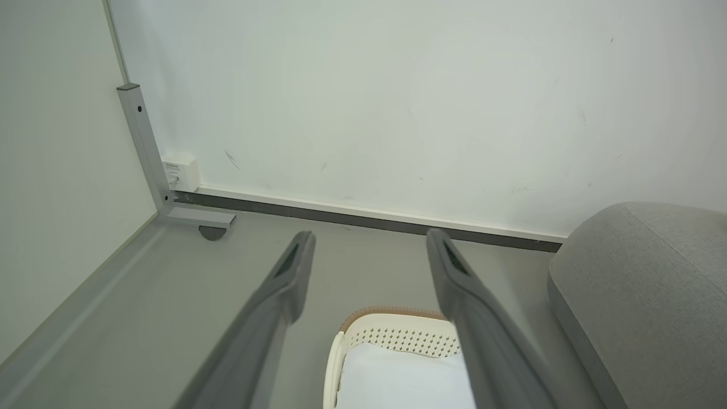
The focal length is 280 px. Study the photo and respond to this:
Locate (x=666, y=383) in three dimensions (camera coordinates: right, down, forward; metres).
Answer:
(0.453, 0.250, 0.382)

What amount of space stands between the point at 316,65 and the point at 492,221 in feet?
2.202

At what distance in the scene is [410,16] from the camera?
0.578m

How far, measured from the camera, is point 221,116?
717mm

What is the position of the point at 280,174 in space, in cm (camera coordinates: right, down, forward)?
(-24.2, -12.3, 80.8)

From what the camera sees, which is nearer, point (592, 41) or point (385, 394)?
point (385, 394)

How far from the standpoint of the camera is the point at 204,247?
0.732 m

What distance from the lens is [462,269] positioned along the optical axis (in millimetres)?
87

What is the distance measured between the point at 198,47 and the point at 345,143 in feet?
1.336

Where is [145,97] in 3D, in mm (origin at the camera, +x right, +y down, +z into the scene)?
(-568, -310, 696)

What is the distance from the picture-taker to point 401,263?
2.584 feet

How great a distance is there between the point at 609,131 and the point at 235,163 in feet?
3.314

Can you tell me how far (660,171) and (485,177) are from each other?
0.492m

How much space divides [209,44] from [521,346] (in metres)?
0.807

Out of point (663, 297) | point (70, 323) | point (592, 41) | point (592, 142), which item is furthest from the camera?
point (592, 142)

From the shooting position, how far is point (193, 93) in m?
0.687

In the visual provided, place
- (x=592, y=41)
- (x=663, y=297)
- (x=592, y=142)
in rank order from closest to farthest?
(x=663, y=297)
(x=592, y=41)
(x=592, y=142)

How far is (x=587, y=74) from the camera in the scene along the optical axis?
24.38 inches

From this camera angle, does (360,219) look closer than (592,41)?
No

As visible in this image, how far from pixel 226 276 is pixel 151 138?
0.360 m

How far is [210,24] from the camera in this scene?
599mm

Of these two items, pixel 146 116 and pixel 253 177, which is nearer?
pixel 146 116

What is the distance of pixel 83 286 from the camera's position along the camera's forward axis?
1.649ft
